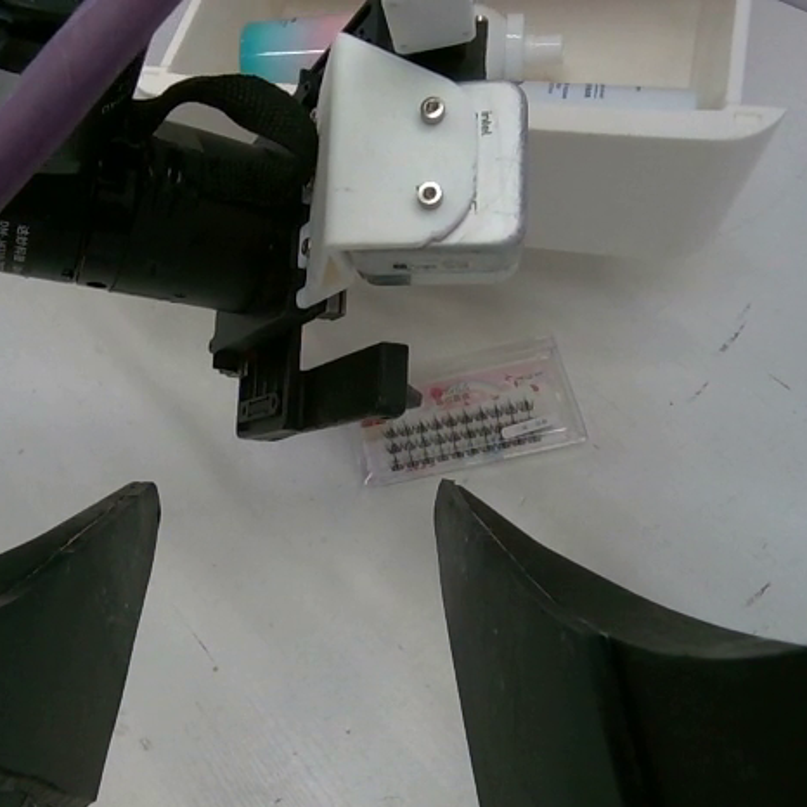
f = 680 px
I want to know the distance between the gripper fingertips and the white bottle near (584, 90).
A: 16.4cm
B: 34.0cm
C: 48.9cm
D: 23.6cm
D

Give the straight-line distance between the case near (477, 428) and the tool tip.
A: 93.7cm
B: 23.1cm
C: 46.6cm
B

